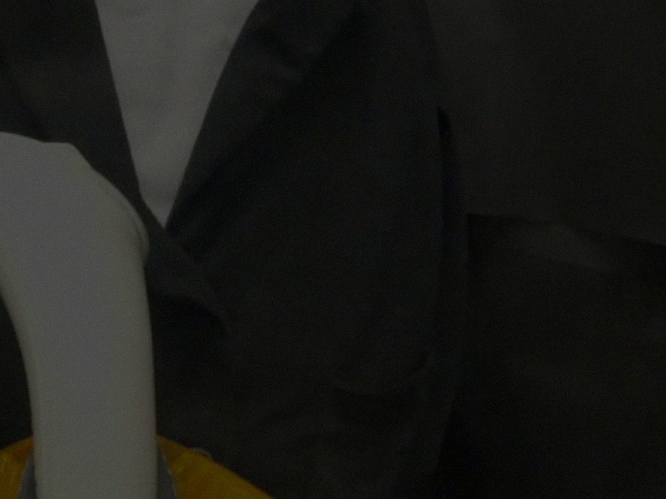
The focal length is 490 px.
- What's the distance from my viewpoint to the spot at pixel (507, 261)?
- 620 mm.
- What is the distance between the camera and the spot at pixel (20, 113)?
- It's about 184 mm away.
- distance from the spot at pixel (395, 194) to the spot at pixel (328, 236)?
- They're about 60 mm apart.
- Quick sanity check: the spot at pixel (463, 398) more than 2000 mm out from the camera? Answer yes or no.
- No
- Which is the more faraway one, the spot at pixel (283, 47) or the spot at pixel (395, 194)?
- The spot at pixel (395, 194).
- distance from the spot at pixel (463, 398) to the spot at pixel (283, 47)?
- It comes to 635 mm.
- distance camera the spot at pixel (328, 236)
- The camera is 289 mm from the spot at pixel (328, 236).
